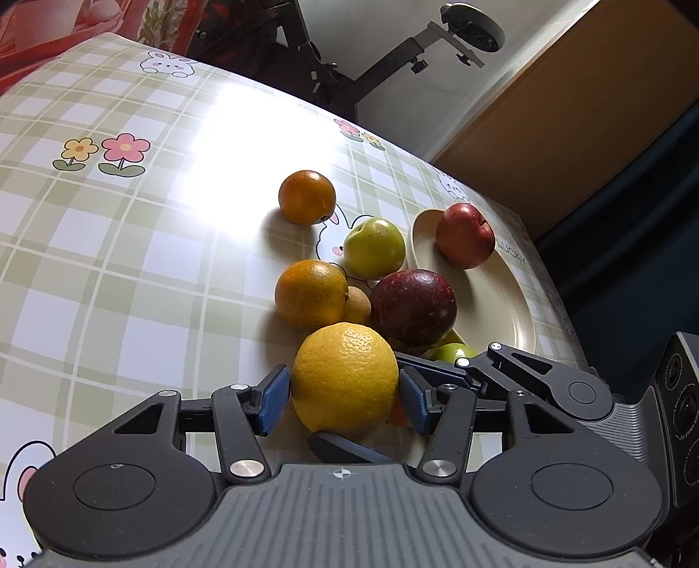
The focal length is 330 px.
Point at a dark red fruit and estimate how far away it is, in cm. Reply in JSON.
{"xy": [413, 306], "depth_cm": 19.4}
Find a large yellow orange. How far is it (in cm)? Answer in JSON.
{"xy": [345, 380], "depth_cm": 13.1}
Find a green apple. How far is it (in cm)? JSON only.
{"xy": [373, 247], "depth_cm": 22.6}
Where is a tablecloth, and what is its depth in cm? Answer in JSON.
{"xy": [131, 244], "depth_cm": 16.2}
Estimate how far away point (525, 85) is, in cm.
47.4
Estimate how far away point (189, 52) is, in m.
0.823
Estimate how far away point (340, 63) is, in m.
1.039
